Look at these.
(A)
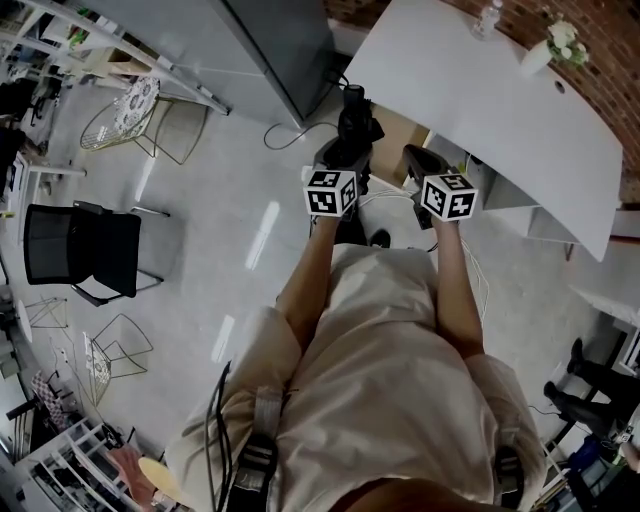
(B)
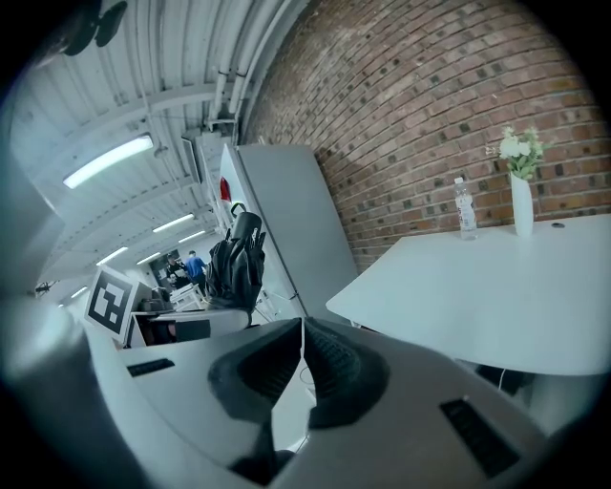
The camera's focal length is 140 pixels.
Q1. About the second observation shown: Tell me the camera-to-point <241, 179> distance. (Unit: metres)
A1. 0.606 m.

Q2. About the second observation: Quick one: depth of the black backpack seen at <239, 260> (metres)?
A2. 0.161 m.

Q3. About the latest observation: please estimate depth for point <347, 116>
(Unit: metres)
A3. 0.624 m.

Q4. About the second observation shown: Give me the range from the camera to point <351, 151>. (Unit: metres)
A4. 0.720 m.

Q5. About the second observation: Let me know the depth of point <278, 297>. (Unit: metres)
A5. 0.840 m.

